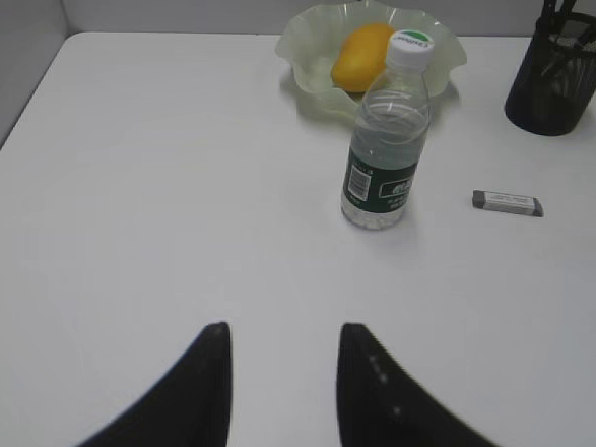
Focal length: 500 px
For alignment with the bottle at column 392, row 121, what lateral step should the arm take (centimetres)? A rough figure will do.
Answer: 9 to the right
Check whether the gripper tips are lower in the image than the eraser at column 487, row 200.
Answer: yep
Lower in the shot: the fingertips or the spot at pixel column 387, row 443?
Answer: the spot at pixel column 387, row 443
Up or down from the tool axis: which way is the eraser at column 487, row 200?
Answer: down
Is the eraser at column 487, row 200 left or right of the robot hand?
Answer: right
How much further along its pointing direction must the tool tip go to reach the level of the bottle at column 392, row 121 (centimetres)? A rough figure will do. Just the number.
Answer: 28
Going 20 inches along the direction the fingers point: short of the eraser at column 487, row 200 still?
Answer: nope
